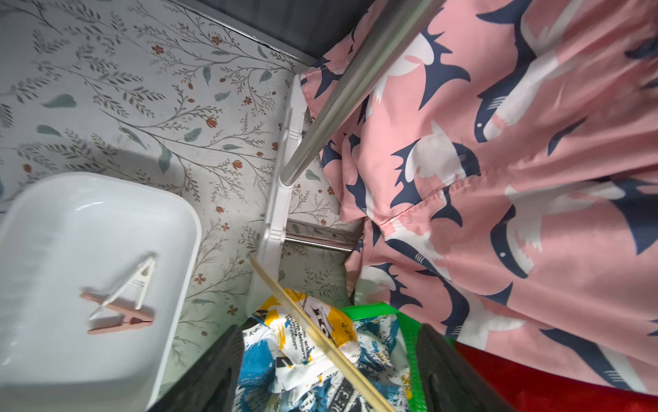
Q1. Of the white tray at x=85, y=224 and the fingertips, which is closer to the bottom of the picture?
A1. the fingertips

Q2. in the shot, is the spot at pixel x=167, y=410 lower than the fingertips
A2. yes

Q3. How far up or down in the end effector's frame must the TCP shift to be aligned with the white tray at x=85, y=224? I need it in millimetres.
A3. down 57

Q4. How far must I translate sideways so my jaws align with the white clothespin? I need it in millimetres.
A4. left 235

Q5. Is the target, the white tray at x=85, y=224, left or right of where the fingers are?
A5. left

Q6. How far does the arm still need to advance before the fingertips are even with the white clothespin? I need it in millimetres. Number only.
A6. 160

